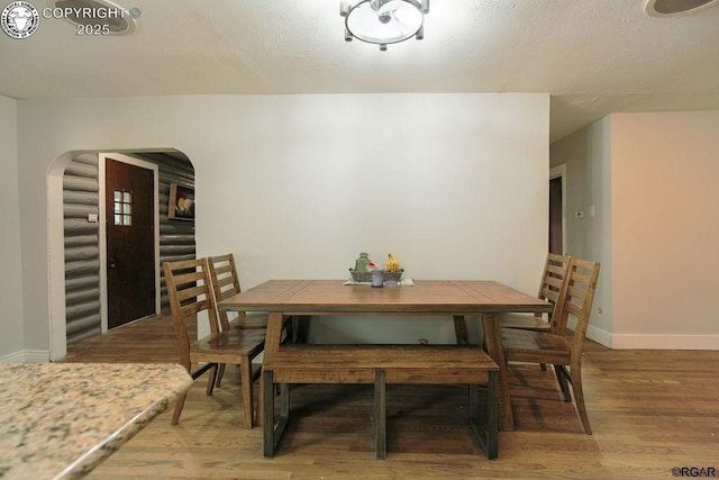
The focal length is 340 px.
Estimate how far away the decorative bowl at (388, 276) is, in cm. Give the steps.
Endpoints: (350, 275), (401, 275)
Real size ~ 36.2 cm
Apparent size = 401 - 350 = 51 px
Distance from the camera = focal length * real size / apparent size = 340 * 36.2 / 51 = 241.3 cm
